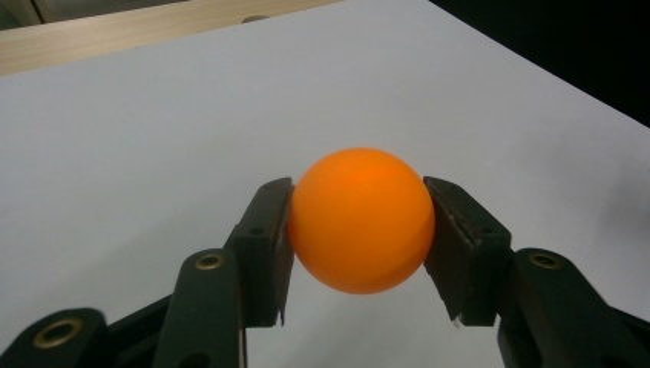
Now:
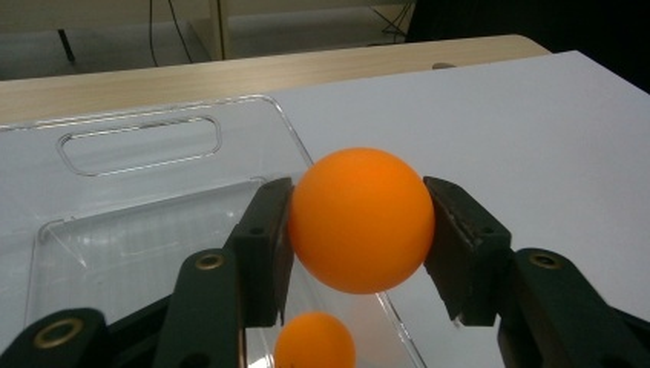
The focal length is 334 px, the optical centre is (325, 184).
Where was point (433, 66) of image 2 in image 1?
[243, 20]
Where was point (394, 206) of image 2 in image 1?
moved
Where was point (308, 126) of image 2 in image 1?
[16, 131]
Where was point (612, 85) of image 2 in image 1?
[436, 20]
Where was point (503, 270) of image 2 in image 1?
on the gripper
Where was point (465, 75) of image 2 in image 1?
[271, 28]
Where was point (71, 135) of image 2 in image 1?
out of view
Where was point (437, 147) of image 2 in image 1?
[218, 128]
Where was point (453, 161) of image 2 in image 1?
[236, 142]
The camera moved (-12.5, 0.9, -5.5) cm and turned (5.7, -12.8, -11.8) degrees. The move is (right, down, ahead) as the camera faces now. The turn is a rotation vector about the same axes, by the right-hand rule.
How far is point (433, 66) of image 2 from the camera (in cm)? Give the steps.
Match in image 1: (243, 20)
Lens distortion: small
Corrected for the turn = (243, 20) rotated by (-5.7, 12.8, 11.8) degrees = (350, 57)
Parallax in x = 350 - 433 = -83 px
Pixels from centre = 350 - 325 = 25 px
Depth = (focal length * move right - pixels from centre * move ahead) / parallax = (334 * (-12.5) - 25 * (-5.5)) / (-83) = (-4175 - (-137.5)) / (-83) = -4037.5 / (-83) = 48.6 cm
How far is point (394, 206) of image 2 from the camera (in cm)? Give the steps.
Match in image 1: it moved, so can't triangulate
Depth: about 7.1 cm
